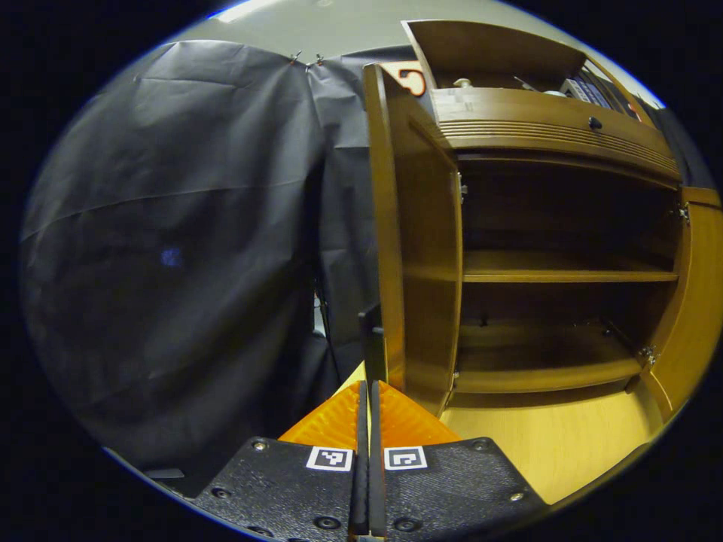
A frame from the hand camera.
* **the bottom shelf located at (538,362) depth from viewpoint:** 444 mm
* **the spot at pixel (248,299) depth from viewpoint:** 501 mm
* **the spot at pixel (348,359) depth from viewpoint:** 851 mm
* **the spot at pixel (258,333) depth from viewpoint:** 545 mm
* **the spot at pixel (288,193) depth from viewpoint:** 549 mm
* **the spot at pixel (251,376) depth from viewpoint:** 513 mm
